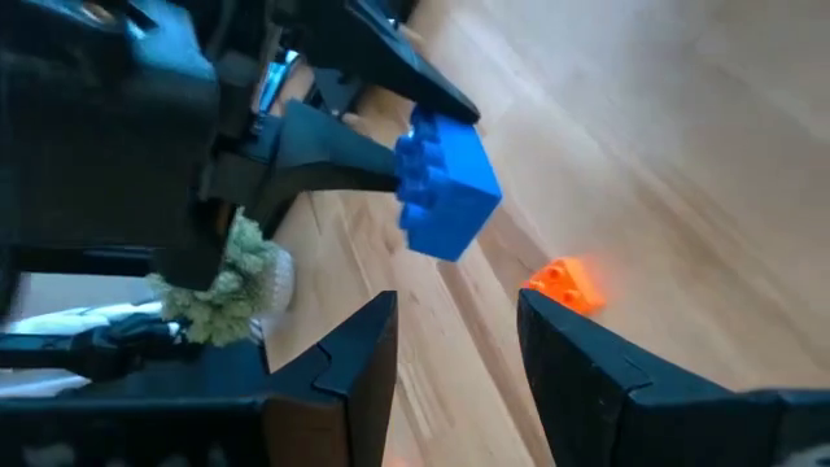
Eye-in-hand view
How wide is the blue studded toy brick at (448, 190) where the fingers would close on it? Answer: 3.2 centimeters
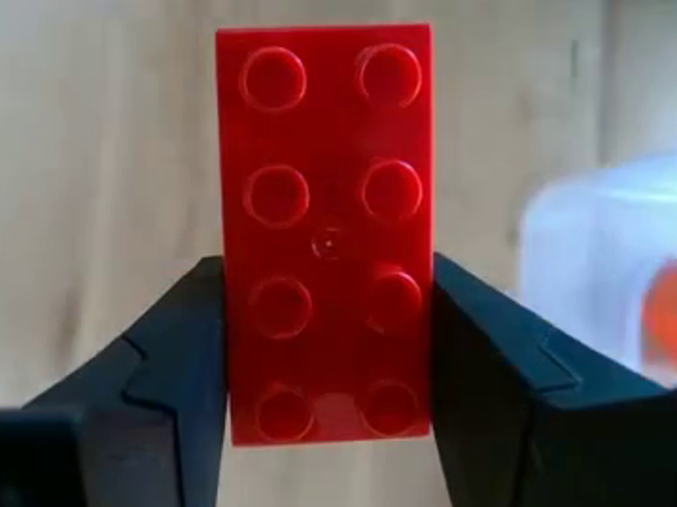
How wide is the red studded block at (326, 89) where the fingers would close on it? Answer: 2.9 centimeters
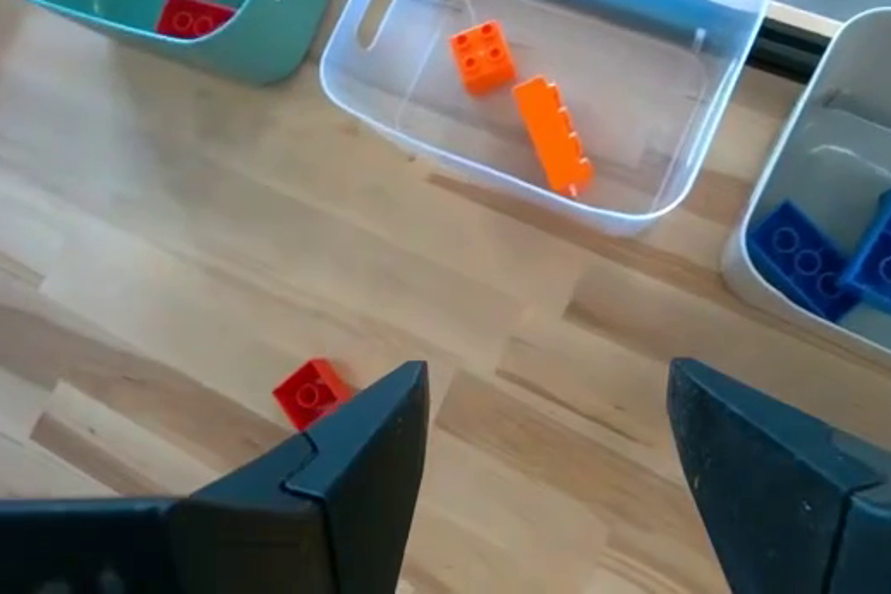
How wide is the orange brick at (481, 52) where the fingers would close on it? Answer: 3.3 centimeters
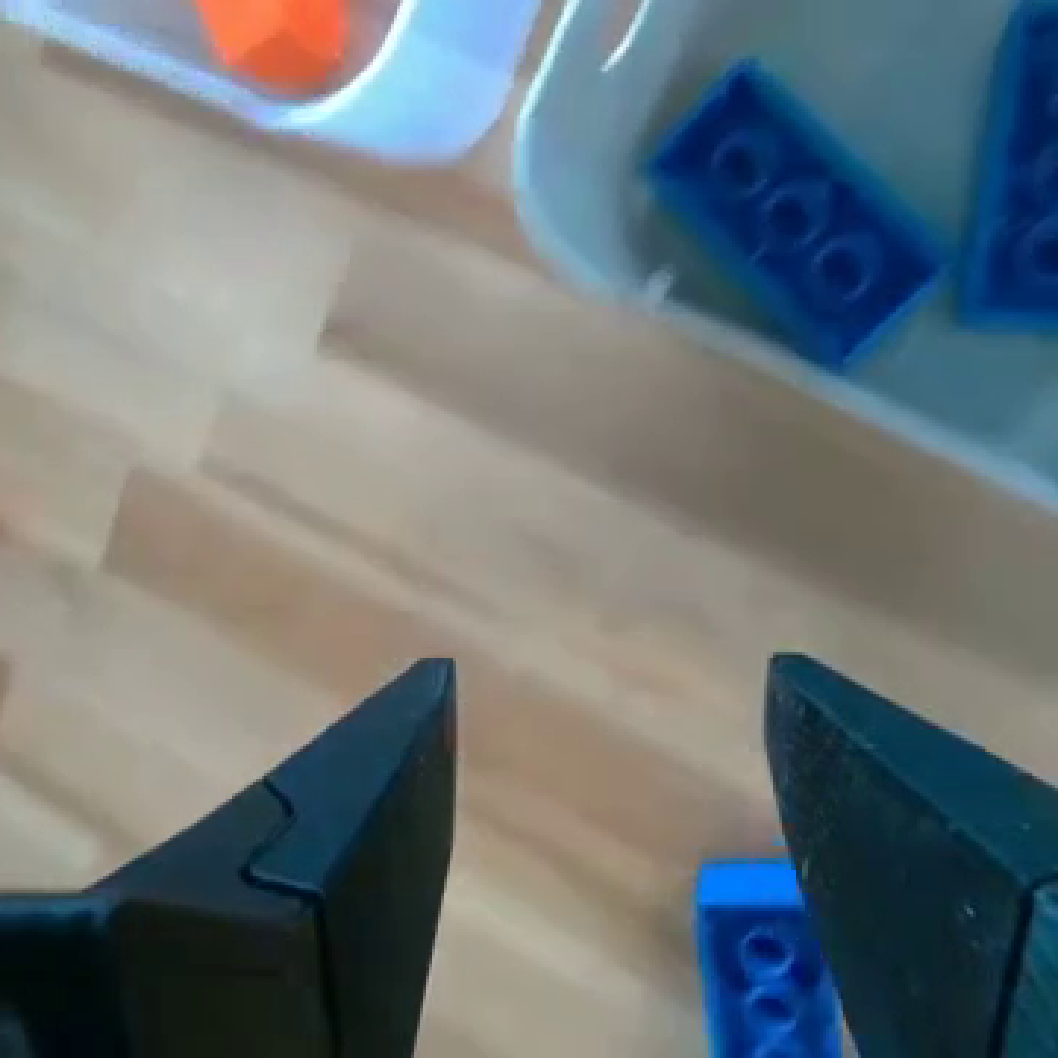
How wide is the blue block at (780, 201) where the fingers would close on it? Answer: 3.5 centimeters
